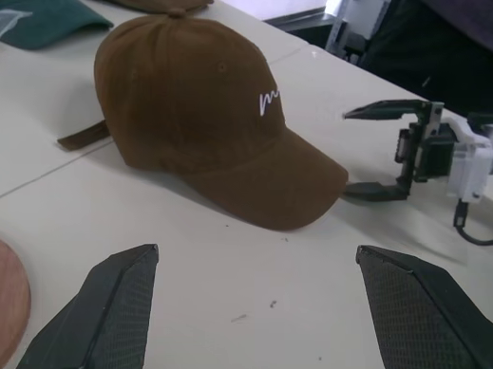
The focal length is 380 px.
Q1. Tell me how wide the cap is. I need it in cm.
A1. 13.5 cm

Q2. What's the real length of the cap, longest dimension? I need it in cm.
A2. 25.4 cm

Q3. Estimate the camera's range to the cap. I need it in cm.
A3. 31.8 cm

